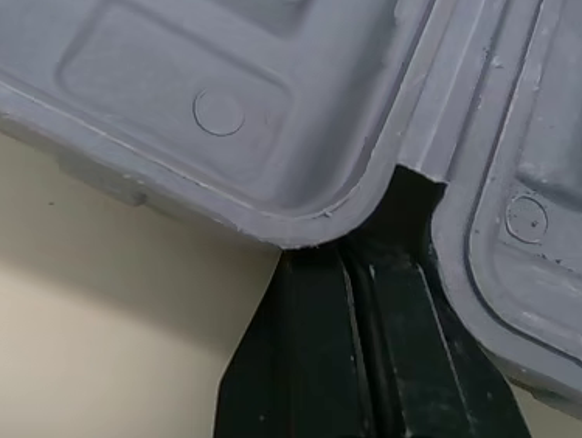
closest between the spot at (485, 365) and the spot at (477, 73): spot at (485, 365)
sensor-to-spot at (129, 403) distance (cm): 8.7
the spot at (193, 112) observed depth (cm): 8.8
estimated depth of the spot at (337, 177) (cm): 8.1
